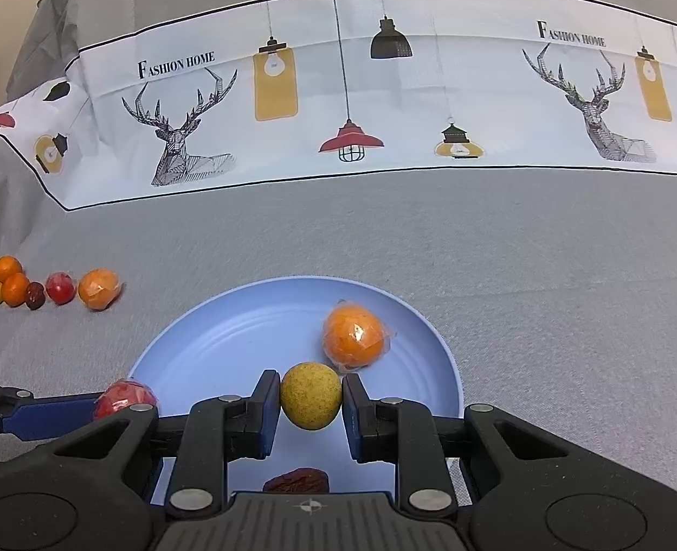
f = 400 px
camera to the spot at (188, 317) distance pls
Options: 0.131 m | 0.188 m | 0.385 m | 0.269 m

0.269 m

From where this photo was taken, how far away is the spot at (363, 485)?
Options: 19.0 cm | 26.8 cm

19.0 cm

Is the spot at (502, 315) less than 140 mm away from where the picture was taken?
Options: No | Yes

No

